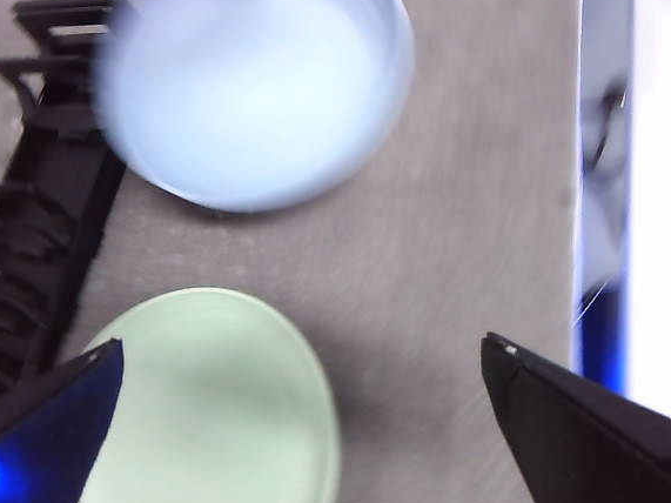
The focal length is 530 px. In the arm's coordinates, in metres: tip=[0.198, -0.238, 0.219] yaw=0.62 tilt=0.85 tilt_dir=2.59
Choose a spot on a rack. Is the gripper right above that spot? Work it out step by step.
Rack: at (19, 222)
Going straight down, the gripper lands at: (452, 424)
Offset right in the image ≈ -0.323 m
Offset up in the image ≈ 0.167 m
Image right, in the arm's axes = (cos(yaw), sin(yaw)) = (cos(0.62), sin(0.62)) = (0.814, 0.581)
Image up, in the arm's axes = (-sin(yaw), cos(yaw)) = (-0.581, 0.814)
Move = offset right × image right + offset up × image up = -0.323 × (0.814, 0.581) + 0.167 × (-0.581, 0.814) = (-0.360, -0.052) m
Goal = tip + move = (0.198, -0.238) + (-0.360, -0.052) = (-0.162, -0.290) m
Length of the move = √((-0.360)² + (-0.052)²) = 0.364 m
Lined up (within 0.02 m)? 0.364 ≥ 0.02, so no
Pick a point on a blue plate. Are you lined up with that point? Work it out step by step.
Blue plate: at (254, 80)
Going straight down, the gripper lands at: (452, 424)
Offset right in the image ≈ -0.124 m
Offset up in the image ≈ 0.270 m
Image right, in the arm's axes = (cos(yaw), sin(yaw)) = (cos(0.62), sin(0.62)) = (0.814, 0.581)
Image up, in the arm's axes = (-sin(yaw), cos(yaw)) = (-0.581, 0.814)
Move = offset right × image right + offset up × image up = -0.124 × (0.814, 0.581) + 0.270 × (-0.581, 0.814) = (-0.258, 0.148) m
Goal = tip + move = (0.198, -0.238) + (-0.258, 0.148) = (-0.060, -0.090) m
Length of the move = √((-0.258)² + 0.148²) = 0.297 m
Lined up (within 0.02 m)? 0.297 ≥ 0.02, so no
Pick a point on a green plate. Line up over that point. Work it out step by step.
Green plate: at (212, 417)
Going straight down, the gripper lands at: (452, 424)
Offset right in the image ≈ -0.154 m
Offset up in the image ≈ 0.009 m
Image right, in the arm's axes = (cos(yaw), sin(yaw)) = (cos(0.62), sin(0.62)) = (0.814, 0.581)
Image up, in the arm's axes = (-sin(yaw), cos(yaw)) = (-0.581, 0.814)
Move = offset right × image right + offset up × image up = -0.154 × (0.814, 0.581) + 0.009 × (-0.581, 0.814) = (-0.131, -0.082) m
Goal = tip + move = (0.198, -0.238) + (-0.131, -0.082) = (0.067, -0.320) m
Length of the move = √((-0.131)² + (-0.082)²) = 0.155 m
Lined up to begin with (within 0.02 m)? 0.155 ≥ 0.02, so no
